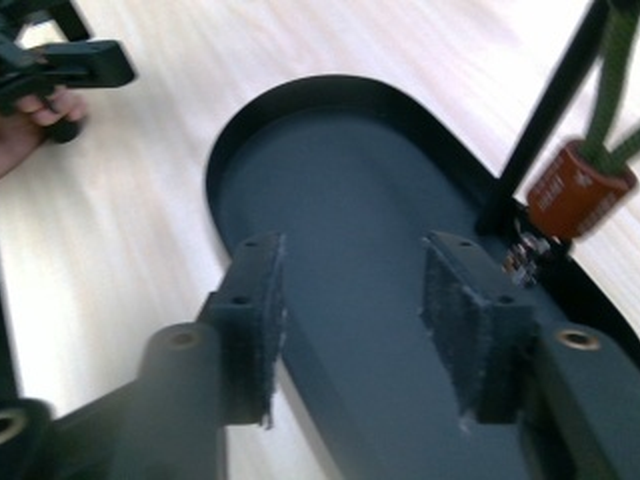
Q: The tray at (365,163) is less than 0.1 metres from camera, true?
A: no
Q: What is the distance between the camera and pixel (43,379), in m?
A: roughly 0.242 metres
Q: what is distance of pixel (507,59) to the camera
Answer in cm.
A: roughly 33.6 centimetres
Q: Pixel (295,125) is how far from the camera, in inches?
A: roughly 12.3 inches
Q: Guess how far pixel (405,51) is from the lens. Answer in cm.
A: roughly 34.5 centimetres
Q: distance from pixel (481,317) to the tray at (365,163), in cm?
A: roughly 23.1 centimetres
